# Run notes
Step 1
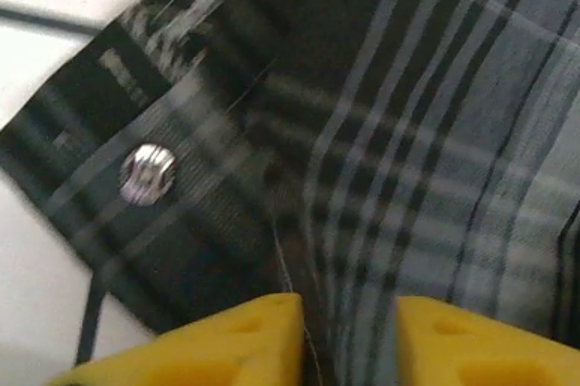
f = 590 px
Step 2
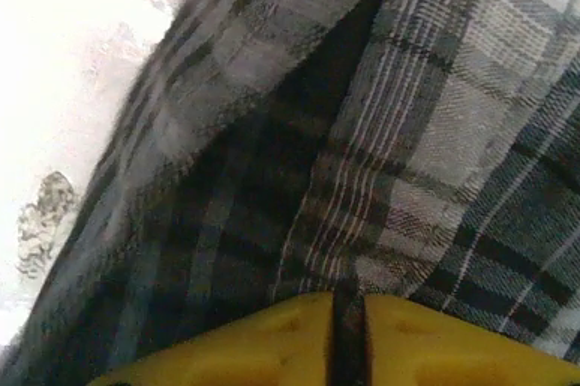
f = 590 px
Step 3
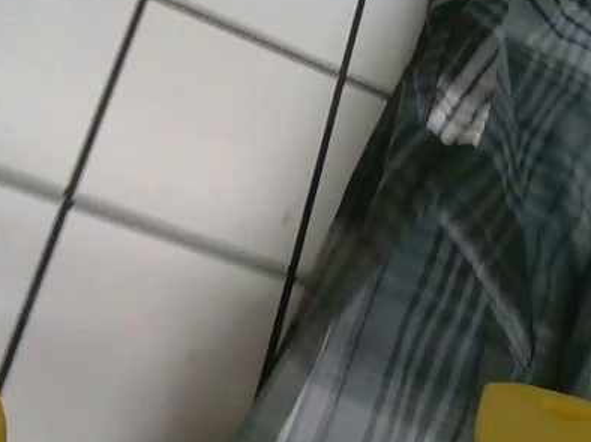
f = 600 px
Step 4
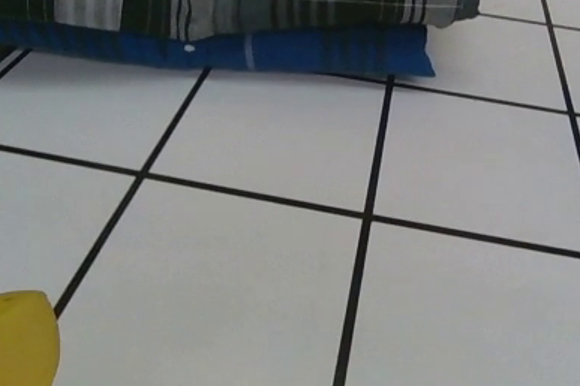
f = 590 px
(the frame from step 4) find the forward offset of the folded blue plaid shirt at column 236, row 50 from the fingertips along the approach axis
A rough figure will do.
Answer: The folded blue plaid shirt at column 236, row 50: 9 inches.
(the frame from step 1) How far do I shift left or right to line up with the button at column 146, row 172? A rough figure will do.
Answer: Should be 2 inches left.
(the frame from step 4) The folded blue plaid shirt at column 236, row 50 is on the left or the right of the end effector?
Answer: left
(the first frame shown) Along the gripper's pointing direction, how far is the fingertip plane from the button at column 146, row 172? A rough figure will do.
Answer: The button at column 146, row 172 is 2 inches ahead.
